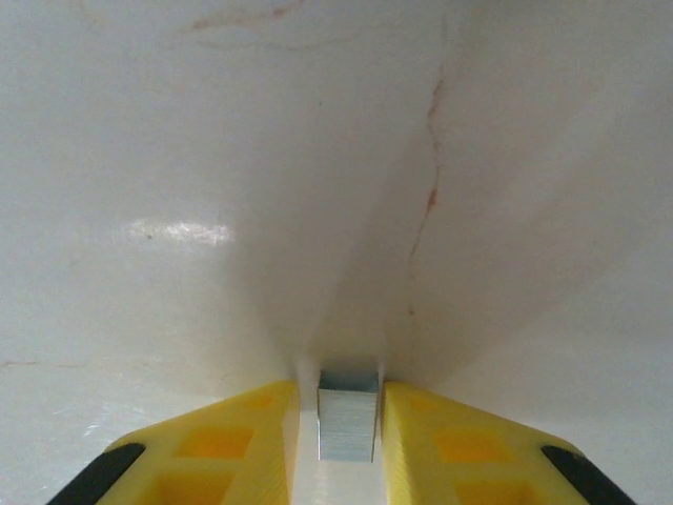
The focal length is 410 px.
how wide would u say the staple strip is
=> 13 mm
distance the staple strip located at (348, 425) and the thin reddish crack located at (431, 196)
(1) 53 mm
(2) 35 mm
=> (1)
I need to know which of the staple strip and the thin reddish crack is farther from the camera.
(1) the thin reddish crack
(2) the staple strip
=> (2)
